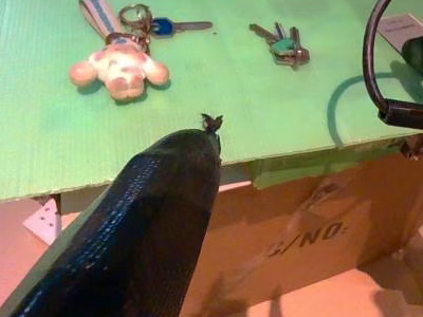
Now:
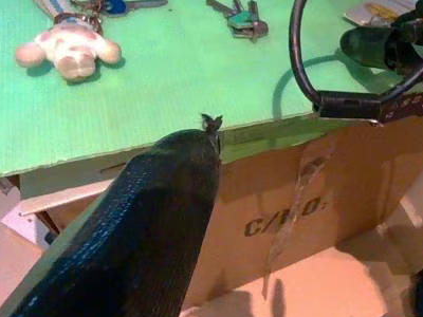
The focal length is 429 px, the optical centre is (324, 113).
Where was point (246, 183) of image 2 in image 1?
[273, 206]
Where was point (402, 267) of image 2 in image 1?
[417, 297]
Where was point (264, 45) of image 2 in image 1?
[306, 73]
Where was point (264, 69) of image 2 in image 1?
[305, 97]
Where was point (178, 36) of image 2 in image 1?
[222, 60]
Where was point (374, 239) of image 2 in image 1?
[391, 266]
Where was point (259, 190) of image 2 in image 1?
[284, 213]
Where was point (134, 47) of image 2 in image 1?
[180, 69]
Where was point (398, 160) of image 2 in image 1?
[421, 188]
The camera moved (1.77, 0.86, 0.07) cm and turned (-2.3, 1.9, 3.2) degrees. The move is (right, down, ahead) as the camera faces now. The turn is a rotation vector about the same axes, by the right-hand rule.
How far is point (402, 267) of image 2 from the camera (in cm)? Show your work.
In image 1: (417, 297)
Lens distortion: small
Corrected for the turn = (417, 297) rotated by (2.3, -1.9, -3.2) degrees = (410, 271)
Parallax in x = 410 - 402 = 8 px, too small to triangulate
Depth by eye ≈ 86.4 cm
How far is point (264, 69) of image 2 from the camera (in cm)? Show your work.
In image 1: (305, 97)
Lens distortion: small
Corrected for the turn = (305, 97) rotated by (2.3, -1.9, -3.2) degrees = (289, 81)
Parallax in x = 289 - 264 = 25 px
Pixels from centre = 289 - 324 = -35 px
Depth = (focal length · move right - pixels from centre · move ahead) / parallax = (429 · 1.77 - (-35) · 0.07) / 25 = (759.33 - (-2.45)) / 25 = 761.78 / 25 = 30.5 cm
